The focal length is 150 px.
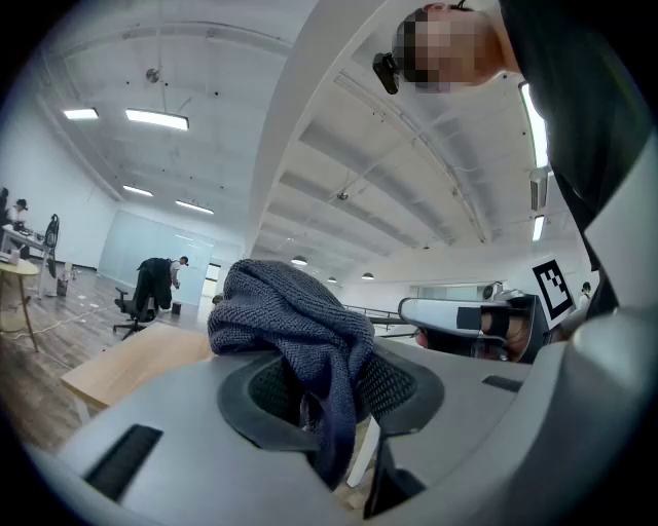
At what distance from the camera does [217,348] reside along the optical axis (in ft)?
0.24

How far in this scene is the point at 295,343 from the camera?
0.274ft

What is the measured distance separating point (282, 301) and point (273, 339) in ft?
0.07

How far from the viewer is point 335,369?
0.08 meters

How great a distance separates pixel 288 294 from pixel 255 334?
3.1cm

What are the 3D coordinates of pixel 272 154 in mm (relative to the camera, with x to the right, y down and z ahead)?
(-439, -861, 1047)

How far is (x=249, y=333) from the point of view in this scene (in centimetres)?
8.0

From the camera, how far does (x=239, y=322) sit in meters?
0.08

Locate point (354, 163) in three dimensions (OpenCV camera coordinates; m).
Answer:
(0.472, -1.814, 2.537)

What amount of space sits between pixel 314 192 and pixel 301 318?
153.12 inches

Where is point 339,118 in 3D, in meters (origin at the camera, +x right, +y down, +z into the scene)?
(0.168, -2.117, 1.784)

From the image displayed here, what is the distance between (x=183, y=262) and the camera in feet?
11.82

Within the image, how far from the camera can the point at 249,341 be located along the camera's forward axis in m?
0.08

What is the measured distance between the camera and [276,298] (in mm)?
89

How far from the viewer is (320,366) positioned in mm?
82
